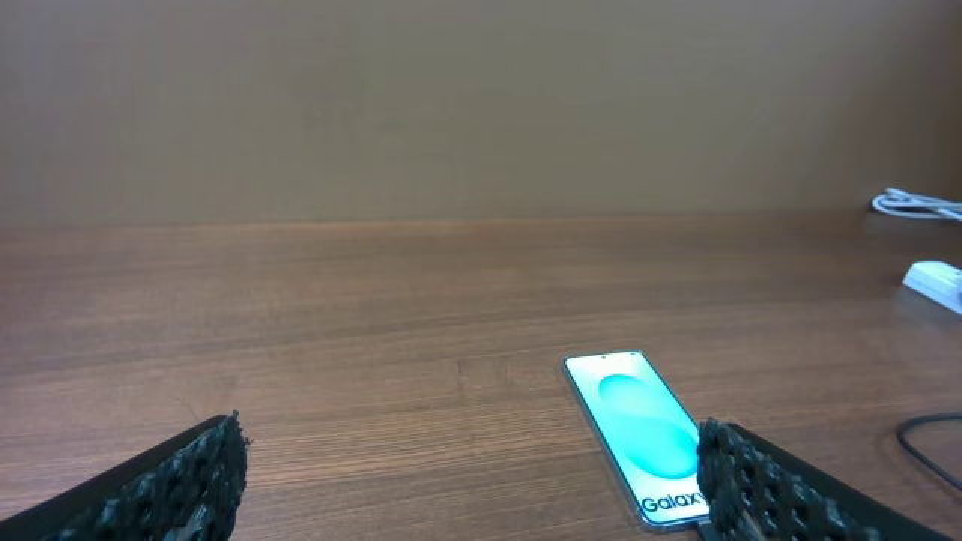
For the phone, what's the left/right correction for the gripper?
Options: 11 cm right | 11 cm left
11 cm right
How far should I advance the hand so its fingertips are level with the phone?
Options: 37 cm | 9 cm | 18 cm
18 cm
